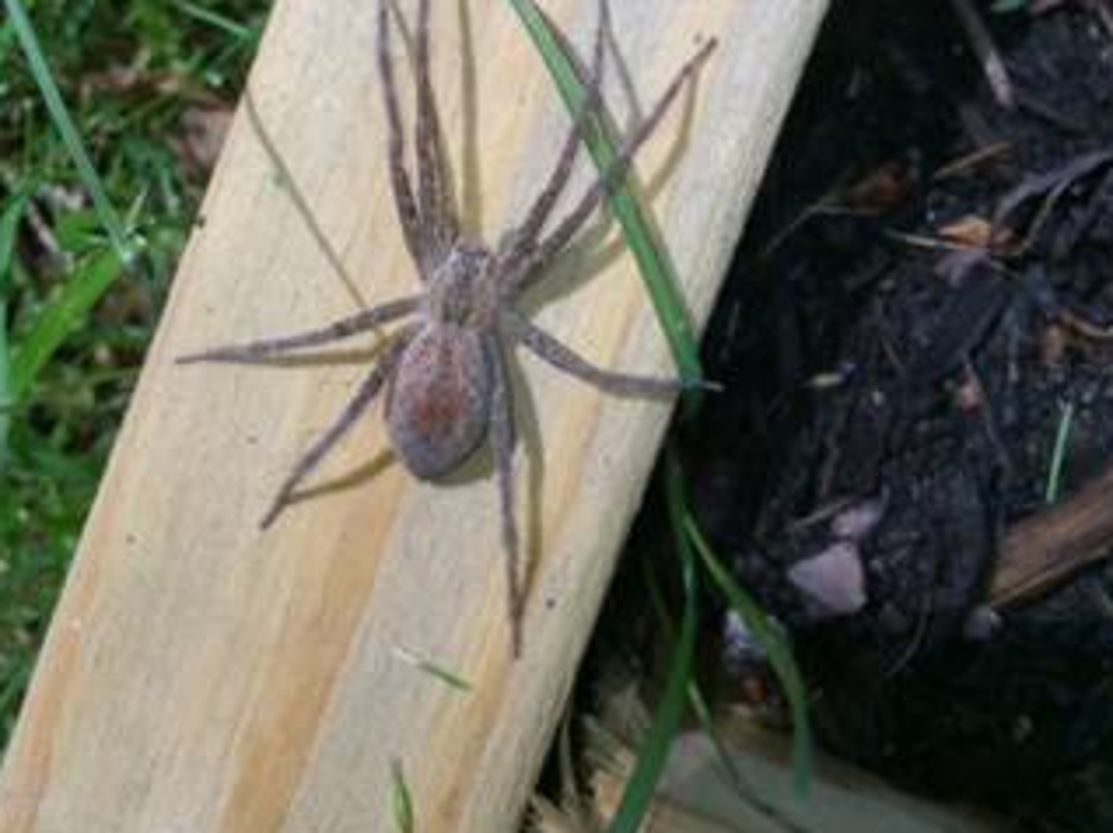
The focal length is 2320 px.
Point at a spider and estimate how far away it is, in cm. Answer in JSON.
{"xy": [467, 299], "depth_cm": 18.2}
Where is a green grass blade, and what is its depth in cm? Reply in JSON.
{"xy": [593, 145], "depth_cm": 18.0}
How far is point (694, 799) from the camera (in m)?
0.190
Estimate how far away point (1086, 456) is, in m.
0.200
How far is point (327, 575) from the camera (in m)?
0.182
